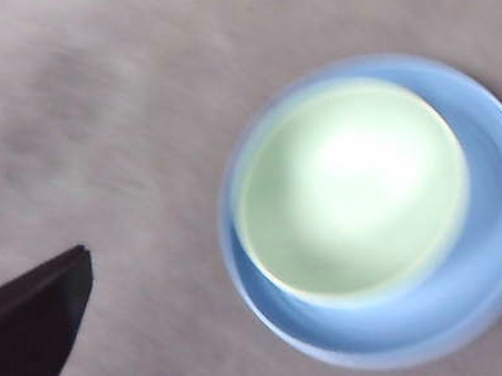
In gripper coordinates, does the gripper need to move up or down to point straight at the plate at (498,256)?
down

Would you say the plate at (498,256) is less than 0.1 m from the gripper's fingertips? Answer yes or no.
no

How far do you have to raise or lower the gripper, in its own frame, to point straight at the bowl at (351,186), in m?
down 0.108 m

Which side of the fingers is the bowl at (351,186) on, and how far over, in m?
right 0.032 m

